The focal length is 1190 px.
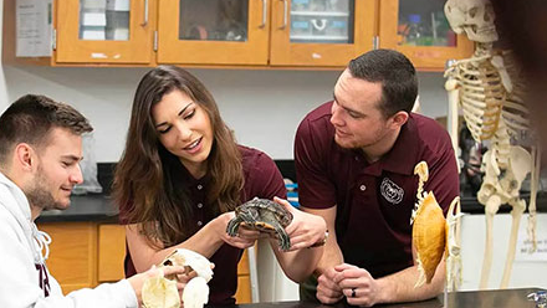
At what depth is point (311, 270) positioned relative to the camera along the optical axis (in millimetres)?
3348

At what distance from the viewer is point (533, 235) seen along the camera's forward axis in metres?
4.42

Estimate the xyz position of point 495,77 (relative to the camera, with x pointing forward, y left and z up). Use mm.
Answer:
(4241, -783, 270)

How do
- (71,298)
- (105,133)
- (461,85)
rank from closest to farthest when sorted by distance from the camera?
(71,298) < (461,85) < (105,133)

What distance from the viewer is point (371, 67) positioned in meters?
3.45

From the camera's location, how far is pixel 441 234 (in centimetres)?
282

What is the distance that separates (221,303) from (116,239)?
1.29 meters

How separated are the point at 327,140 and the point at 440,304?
619mm

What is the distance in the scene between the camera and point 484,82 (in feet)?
13.9

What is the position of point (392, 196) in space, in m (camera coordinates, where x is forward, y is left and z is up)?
(3.45, -0.34, -0.12)

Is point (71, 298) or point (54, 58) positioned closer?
point (71, 298)

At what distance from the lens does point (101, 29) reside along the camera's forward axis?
15.7ft

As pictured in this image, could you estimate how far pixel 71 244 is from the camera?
14.6 feet

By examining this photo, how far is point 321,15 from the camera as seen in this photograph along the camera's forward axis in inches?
205

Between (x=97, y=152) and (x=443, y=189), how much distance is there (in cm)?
213

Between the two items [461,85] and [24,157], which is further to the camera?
[461,85]

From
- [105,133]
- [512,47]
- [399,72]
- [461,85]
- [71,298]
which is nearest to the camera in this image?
[512,47]

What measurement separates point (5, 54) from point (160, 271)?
241 centimetres

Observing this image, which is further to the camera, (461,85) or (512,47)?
(461,85)

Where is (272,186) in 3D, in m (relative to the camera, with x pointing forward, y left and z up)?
(3.46, 0.00, -0.10)

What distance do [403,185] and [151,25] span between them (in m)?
1.80

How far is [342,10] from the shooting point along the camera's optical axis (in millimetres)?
5269

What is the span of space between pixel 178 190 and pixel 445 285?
883 millimetres
